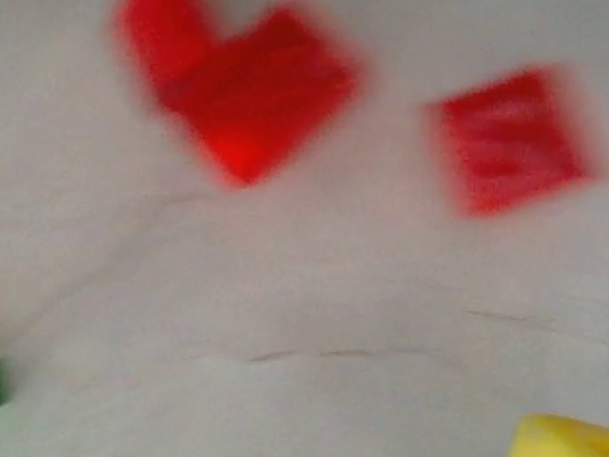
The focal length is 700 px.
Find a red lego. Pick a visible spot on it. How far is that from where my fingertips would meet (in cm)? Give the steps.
Where the fingertips would meet: at (237, 456), depth: about 9.3 cm
Red lego: at (510, 137), depth: about 17.2 cm
Forward = object depth - fingertip depth = 17.2 - 9.3 = 7.9 cm
Right of the fingertips: about 6.9 cm
Down from the fingertips: about -4.9 cm
Straight-line distance = sqrt(forward^2 + right^2 + down^2) = sqrt(7.9^2 + 6.9^2 + (-4.9)^2) = 11.6 cm
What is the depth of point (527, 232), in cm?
19.0
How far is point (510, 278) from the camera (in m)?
0.191
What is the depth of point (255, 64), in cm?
19.2
